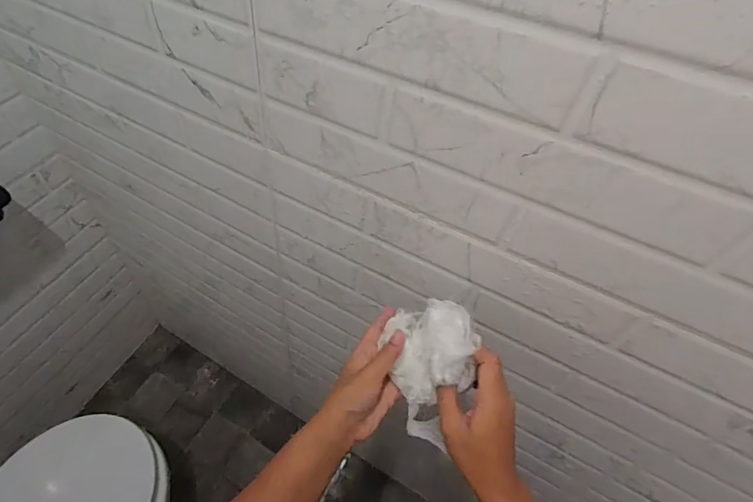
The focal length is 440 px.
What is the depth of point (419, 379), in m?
0.428
